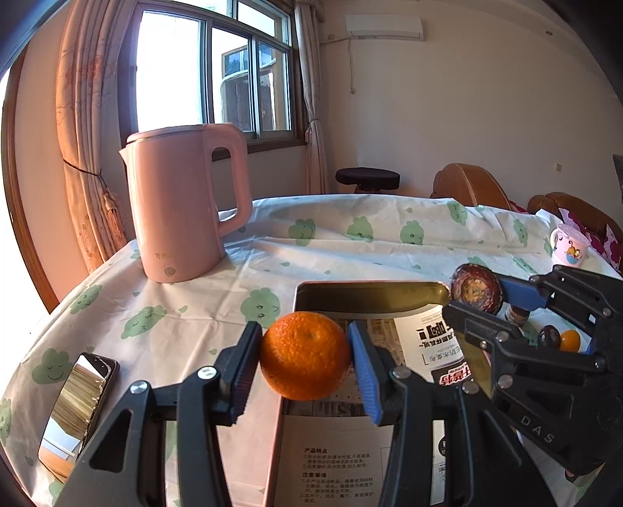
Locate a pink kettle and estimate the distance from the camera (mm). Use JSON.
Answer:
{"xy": [183, 210], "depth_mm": 282}

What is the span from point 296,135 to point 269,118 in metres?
0.375

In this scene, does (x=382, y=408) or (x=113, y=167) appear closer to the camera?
(x=382, y=408)

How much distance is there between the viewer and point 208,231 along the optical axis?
322 millimetres

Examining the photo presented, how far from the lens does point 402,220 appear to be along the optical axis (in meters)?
0.384

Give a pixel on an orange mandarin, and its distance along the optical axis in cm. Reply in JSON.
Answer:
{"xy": [304, 354], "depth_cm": 9.7}

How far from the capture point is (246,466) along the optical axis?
4.52 inches

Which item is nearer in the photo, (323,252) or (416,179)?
(323,252)

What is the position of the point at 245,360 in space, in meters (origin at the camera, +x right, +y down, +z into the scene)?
(-0.023, 0.036, 0.085)

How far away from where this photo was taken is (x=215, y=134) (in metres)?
0.270

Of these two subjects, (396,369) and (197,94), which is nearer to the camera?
(396,369)

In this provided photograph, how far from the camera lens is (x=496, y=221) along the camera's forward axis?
368 mm

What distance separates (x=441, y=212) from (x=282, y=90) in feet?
7.087

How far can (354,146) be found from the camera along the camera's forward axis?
2.275 meters

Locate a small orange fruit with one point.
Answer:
(569, 339)

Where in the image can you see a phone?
[78, 401]

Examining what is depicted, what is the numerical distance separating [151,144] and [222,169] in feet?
3.838

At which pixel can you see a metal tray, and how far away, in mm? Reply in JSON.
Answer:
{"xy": [370, 298], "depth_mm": 233}

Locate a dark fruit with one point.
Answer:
(549, 335)

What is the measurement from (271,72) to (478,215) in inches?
85.23

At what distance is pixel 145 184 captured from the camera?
0.796 ft

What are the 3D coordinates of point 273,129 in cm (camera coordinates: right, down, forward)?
(-28.1, -121.8, 185.3)

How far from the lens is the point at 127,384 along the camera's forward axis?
160 mm
